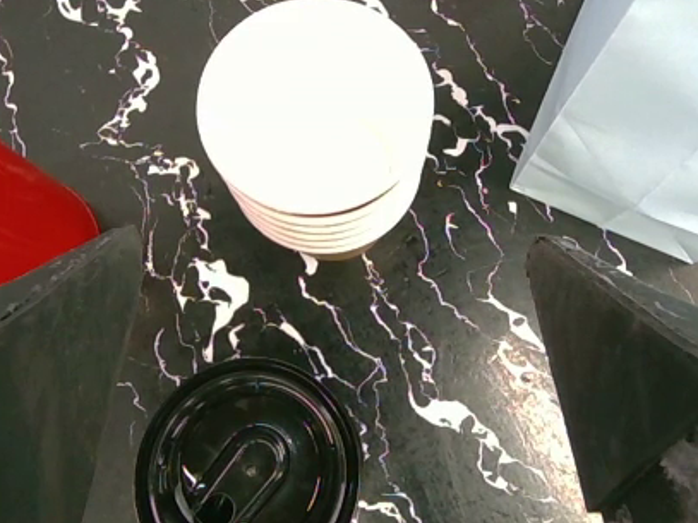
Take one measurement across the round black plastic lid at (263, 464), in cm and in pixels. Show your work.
Actual size ≈ 9.1 cm
Edge pixels: (138, 464), (359, 464)
Size in pixels = 359 - 138 = 221 px
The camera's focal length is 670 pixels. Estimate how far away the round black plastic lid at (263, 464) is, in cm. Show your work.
Depth = focal length · actual size / size in pixels = 670 · 9.1 / 221 = 27.6 cm
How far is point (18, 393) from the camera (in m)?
0.09
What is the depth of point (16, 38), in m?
0.44
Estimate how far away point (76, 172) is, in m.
0.41
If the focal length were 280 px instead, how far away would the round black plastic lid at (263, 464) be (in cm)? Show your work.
Depth = focal length · actual size / size in pixels = 280 · 9.1 / 221 = 11.5 cm
